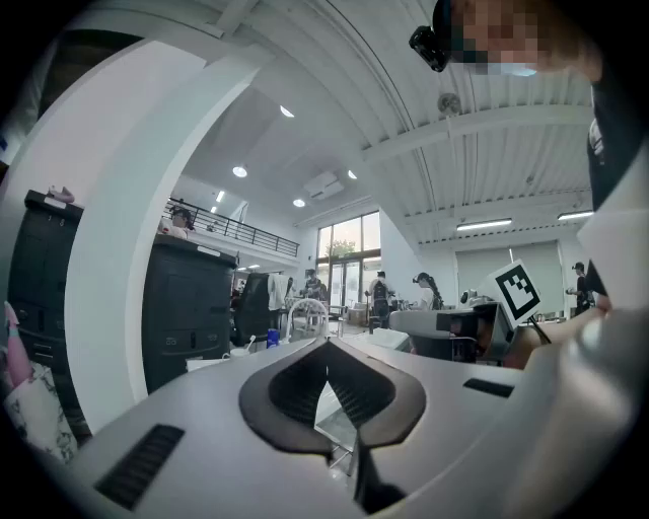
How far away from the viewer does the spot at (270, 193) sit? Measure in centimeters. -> About 630.9 centimeters.
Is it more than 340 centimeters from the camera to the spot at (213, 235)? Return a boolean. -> true
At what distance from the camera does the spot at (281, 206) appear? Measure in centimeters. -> Estimated at 685.0 centimeters.
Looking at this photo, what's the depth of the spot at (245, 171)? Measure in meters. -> Maybe 4.768 meters.
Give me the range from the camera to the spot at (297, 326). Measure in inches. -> Around 149.2 inches.
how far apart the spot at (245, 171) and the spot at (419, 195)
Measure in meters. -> Around 5.558 meters, point to point.
